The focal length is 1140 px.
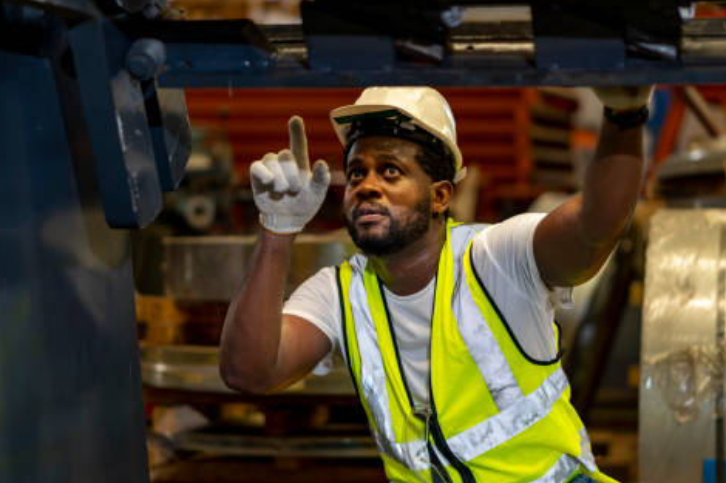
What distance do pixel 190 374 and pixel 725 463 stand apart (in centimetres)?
178

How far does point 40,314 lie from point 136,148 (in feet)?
0.98

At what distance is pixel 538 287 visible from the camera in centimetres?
228

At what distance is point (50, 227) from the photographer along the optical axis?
1812mm

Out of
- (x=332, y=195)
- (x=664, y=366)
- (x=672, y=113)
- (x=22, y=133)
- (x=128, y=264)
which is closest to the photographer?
(x=22, y=133)

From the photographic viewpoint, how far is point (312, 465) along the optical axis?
4.02 meters

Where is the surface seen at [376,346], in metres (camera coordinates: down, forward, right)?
(0.22, 2.40, 0.03)

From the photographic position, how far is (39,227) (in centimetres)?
179

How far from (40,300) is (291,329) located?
73 cm

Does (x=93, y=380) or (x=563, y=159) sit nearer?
(x=93, y=380)

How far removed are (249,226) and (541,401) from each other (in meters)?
4.36

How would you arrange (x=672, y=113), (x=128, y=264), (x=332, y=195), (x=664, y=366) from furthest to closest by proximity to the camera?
1. (x=672, y=113)
2. (x=332, y=195)
3. (x=664, y=366)
4. (x=128, y=264)

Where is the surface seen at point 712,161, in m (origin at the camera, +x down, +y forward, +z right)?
(-0.33, 4.62, 1.42)

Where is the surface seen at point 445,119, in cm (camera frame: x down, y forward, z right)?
(-27, 251, 18)

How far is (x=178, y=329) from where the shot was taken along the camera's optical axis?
14.1 ft

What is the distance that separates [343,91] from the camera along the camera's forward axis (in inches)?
330

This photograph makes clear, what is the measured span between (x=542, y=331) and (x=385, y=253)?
360mm

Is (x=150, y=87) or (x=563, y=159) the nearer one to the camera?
(x=150, y=87)

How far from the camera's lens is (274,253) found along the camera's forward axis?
7.35 ft

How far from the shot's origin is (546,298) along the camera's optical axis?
2.31m

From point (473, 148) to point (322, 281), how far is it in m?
5.92

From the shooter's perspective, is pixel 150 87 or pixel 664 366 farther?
pixel 664 366

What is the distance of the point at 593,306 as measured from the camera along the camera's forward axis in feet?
18.6
